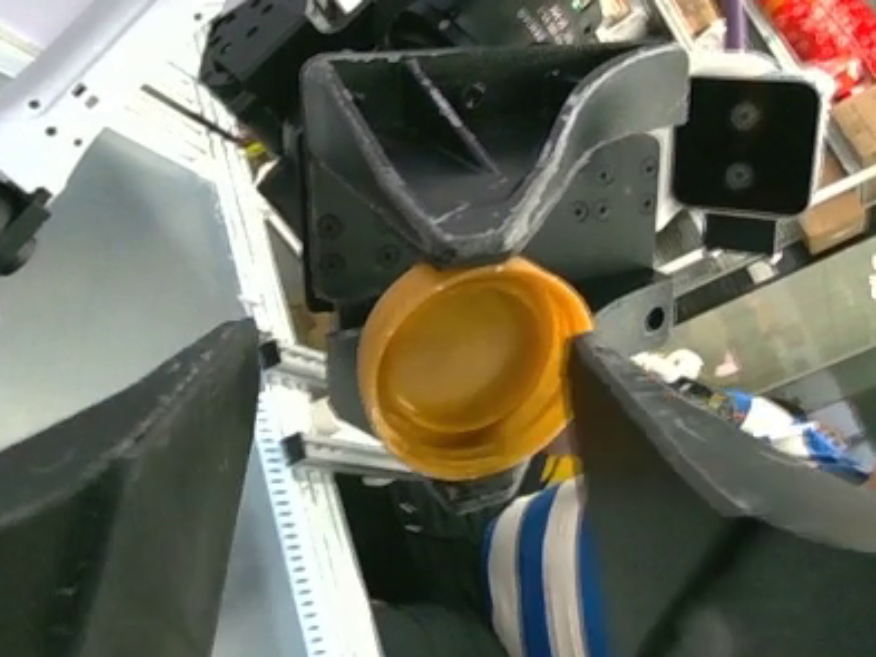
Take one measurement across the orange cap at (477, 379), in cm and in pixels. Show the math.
Actual span: about 3.7 cm
Endpoints: (469, 269), (484, 475)
Apparent span = sqrt((484 - 469)^2 + (475 - 269)^2) = 207 px
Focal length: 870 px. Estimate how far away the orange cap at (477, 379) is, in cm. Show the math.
Distance from the camera = focal length * actual span / apparent span = 870 * 3.7 / 207 = 15.6 cm
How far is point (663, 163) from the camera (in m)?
0.266
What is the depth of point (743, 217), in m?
0.267
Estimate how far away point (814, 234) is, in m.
3.557
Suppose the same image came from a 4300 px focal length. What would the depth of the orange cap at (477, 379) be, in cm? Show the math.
Distance from the camera = focal length * actual span / apparent span = 4300 * 3.7 / 207 = 76.9 cm
